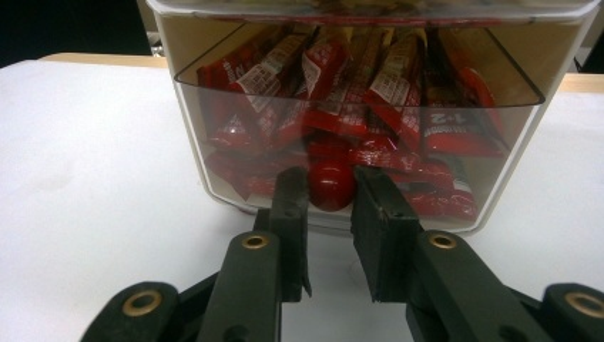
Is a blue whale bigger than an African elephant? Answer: Yes, a blue whale is much bigger than an African elephant.
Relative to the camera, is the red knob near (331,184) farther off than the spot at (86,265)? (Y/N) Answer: N
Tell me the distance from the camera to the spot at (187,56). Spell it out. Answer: eleven centimetres
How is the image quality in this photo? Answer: Somewhat dim and a little grainy
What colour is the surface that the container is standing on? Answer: White
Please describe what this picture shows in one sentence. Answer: A dark two-fingered gripper is reaching toward a round red handle on a clear-fronted container filled with red packets, standing on a white surface.
